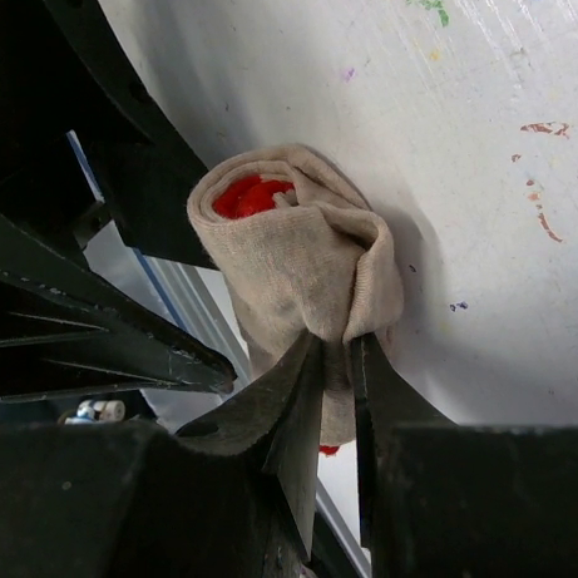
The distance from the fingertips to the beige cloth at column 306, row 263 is 0.04 metres.
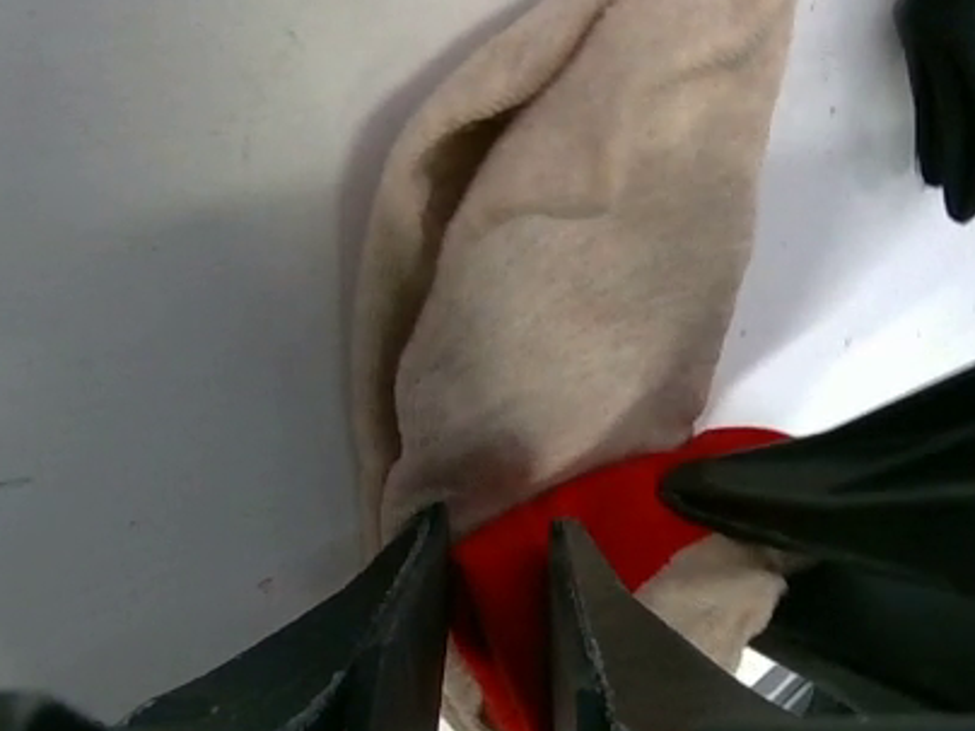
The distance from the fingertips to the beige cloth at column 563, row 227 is 0.05 metres.
